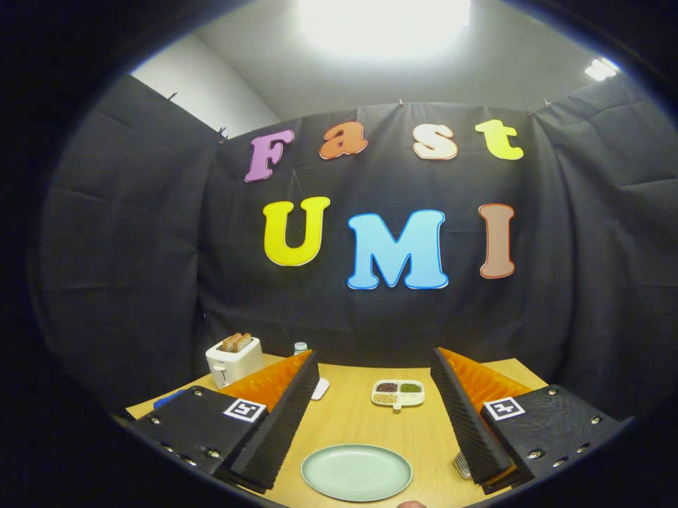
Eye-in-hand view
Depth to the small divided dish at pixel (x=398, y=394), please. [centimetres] 53 centimetres
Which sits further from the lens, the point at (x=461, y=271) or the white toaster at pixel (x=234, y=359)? the point at (x=461, y=271)
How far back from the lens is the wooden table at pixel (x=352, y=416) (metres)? 0.44 metres
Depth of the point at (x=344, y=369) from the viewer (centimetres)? 74 centimetres
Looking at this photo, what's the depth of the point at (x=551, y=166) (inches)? 24 inches
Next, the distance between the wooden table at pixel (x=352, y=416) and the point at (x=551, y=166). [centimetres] 130 centimetres
